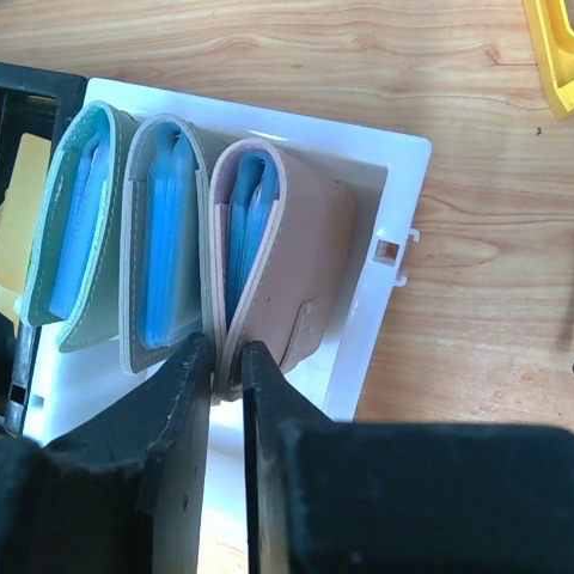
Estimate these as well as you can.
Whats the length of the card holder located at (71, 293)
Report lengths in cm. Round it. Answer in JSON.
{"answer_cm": 8}
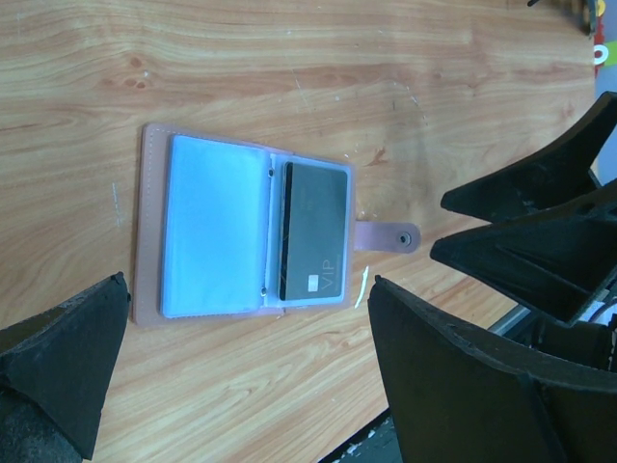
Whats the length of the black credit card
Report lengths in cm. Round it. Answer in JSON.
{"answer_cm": 9}
